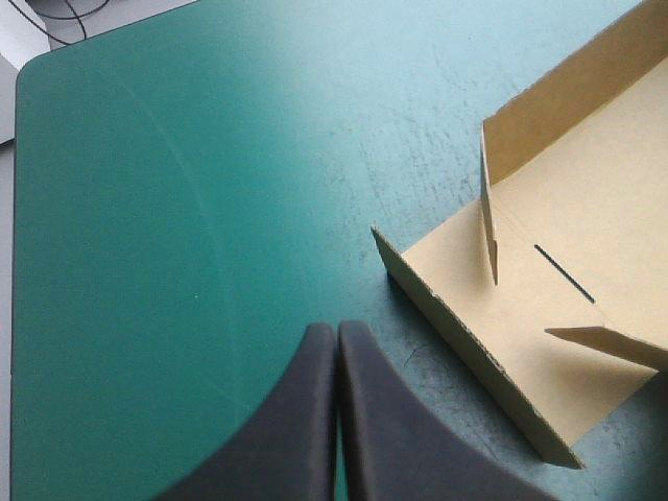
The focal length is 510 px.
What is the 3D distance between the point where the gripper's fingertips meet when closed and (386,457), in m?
0.054

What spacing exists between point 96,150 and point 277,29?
0.230 meters

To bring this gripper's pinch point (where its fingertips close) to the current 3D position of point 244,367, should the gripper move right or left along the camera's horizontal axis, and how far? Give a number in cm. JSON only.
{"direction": "left", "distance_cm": 7.0}

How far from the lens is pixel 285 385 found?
8.8 centimetres

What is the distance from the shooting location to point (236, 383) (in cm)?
41.0

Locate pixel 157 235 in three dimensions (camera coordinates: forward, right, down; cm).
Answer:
(48.0, -16.0, 1.0)

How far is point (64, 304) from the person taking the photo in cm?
46.5

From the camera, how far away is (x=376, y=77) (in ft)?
1.695

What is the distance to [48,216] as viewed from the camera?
0.508 meters

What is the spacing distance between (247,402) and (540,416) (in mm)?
212

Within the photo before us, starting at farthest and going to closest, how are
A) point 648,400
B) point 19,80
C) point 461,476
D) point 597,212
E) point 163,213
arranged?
point 19,80 → point 163,213 → point 597,212 → point 648,400 → point 461,476

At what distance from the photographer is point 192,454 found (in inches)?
15.49

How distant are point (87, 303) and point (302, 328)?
198mm

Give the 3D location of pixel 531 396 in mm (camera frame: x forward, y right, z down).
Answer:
(370, 143, 122)

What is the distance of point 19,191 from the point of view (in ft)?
1.730

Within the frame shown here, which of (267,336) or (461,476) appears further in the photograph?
(267,336)

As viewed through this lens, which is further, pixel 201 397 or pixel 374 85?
pixel 374 85

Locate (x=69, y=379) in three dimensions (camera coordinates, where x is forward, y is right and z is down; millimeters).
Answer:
(434, -217, 129)

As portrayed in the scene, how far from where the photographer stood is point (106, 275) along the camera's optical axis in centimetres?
47.0

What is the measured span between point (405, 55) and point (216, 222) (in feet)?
0.825

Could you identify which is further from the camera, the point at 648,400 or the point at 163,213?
the point at 163,213

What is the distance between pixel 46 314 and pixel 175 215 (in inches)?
5.55

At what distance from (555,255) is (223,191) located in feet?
0.966

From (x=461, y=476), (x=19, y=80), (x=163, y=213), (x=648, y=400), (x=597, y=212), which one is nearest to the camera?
(x=461, y=476)

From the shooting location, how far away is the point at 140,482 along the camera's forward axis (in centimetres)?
39.1

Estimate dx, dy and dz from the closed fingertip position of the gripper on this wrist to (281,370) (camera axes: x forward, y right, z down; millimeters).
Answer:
(289, -40, 84)

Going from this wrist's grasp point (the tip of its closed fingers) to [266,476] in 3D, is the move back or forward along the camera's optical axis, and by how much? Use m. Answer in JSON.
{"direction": "back", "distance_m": 0.057}
